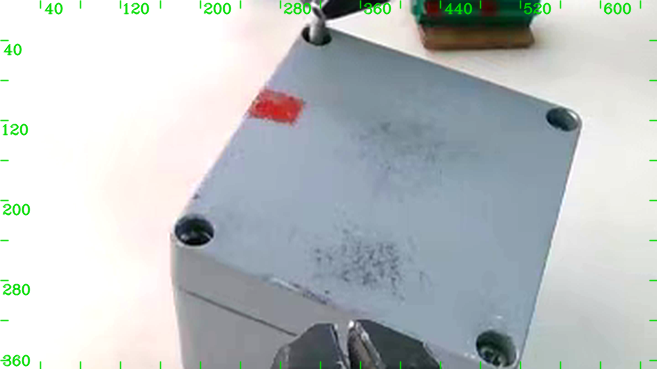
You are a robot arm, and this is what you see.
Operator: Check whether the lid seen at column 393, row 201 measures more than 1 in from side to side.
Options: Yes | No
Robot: Yes
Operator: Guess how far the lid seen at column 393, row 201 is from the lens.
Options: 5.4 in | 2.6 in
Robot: 5.4 in
